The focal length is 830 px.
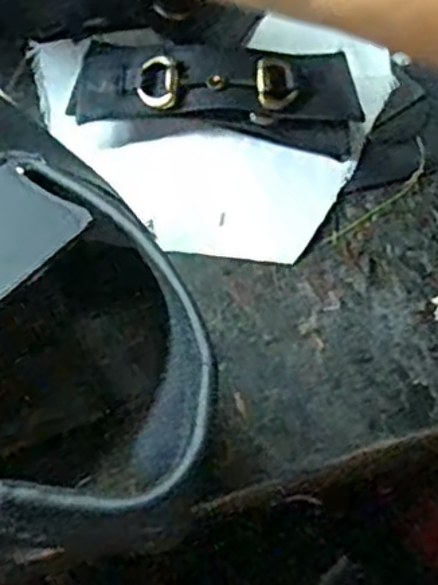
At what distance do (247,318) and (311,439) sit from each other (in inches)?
2.28

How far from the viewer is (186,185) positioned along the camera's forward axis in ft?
1.26

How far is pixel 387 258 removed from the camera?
379 millimetres

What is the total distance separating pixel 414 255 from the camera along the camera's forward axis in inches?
14.96

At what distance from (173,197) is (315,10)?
126mm

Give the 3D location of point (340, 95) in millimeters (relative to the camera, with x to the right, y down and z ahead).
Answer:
(58, -93, 384)

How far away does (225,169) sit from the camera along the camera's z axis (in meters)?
0.39

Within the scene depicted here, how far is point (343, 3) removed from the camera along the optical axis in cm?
28.0

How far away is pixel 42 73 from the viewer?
40.2 cm

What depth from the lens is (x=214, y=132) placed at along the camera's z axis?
39.2 centimetres

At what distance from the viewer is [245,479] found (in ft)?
1.12

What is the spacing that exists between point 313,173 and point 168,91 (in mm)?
78

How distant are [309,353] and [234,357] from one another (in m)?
0.03

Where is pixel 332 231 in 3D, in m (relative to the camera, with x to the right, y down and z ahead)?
(0.053, -0.029, 0.382)

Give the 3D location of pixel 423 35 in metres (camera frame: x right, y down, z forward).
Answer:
(0.073, -0.091, 0.287)

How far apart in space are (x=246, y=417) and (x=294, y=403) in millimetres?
21

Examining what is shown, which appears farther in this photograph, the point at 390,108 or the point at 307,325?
the point at 390,108

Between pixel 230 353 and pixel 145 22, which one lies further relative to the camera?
pixel 145 22

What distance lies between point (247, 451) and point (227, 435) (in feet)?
0.03

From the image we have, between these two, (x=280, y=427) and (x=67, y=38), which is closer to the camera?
(x=280, y=427)

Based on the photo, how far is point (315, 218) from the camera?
0.38m
